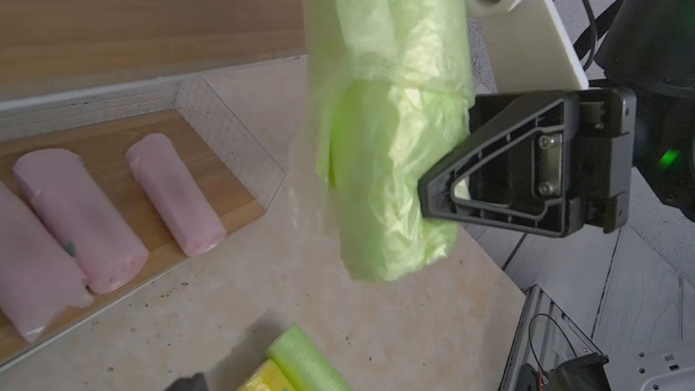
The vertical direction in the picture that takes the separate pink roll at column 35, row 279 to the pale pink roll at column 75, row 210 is up.
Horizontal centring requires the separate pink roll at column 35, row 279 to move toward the right.
